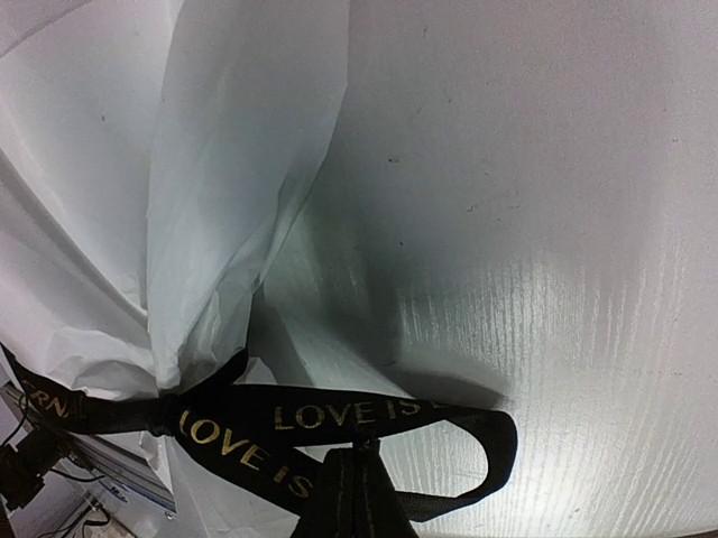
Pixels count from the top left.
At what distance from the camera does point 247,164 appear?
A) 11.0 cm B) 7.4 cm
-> A)
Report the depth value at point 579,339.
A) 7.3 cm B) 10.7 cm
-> B)
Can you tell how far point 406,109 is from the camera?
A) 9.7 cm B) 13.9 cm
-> A)
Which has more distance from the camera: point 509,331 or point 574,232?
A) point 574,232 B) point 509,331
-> B)
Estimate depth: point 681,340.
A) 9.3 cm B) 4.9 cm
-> A)
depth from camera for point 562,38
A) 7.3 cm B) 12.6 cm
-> A)
